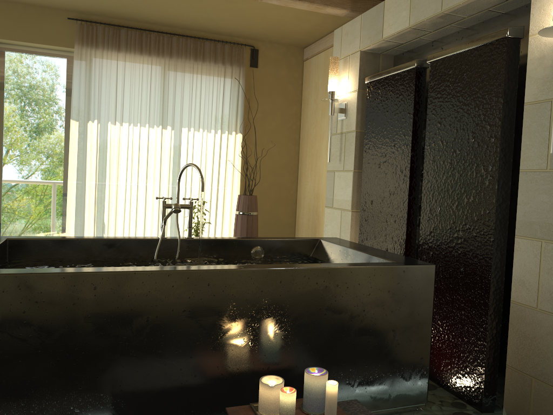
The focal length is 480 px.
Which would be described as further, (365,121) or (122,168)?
(122,168)

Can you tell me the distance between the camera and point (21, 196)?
4.72m

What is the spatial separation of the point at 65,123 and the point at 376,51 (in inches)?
123

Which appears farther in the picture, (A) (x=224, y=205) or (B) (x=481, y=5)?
(A) (x=224, y=205)

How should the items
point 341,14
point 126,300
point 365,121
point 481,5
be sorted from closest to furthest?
1. point 126,300
2. point 481,5
3. point 365,121
4. point 341,14

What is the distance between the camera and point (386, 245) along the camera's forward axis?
328cm

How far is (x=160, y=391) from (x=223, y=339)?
320 millimetres

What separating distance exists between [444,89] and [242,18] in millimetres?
2477

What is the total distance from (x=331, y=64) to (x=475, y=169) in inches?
66.6

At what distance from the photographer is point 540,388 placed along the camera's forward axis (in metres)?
2.11

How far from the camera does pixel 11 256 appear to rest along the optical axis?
102 inches

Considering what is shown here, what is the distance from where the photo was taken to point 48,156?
478 centimetres

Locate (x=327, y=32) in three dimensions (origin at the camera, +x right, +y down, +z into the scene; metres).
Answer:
(0.52, -1.71, 4.89)

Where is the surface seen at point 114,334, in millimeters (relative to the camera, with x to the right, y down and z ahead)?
(-632, 524, 1864)

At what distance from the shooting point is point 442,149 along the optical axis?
2.78 metres

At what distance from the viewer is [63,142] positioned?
4.83 m

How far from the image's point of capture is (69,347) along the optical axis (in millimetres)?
1811

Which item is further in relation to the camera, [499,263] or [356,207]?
[356,207]

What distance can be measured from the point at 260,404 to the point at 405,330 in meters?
0.87

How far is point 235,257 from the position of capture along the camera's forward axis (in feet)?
9.84

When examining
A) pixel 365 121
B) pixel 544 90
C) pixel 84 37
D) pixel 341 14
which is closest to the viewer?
pixel 544 90

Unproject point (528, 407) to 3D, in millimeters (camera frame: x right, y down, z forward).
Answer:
(1137, 934, 2157)

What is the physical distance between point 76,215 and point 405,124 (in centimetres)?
331
